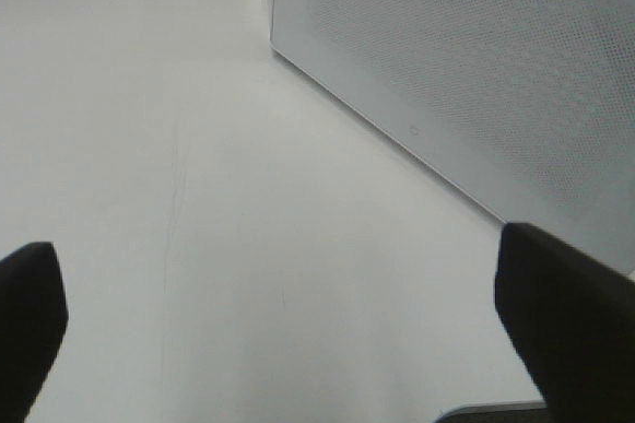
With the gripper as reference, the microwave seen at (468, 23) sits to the right.
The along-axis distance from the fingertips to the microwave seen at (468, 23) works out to 259 mm.
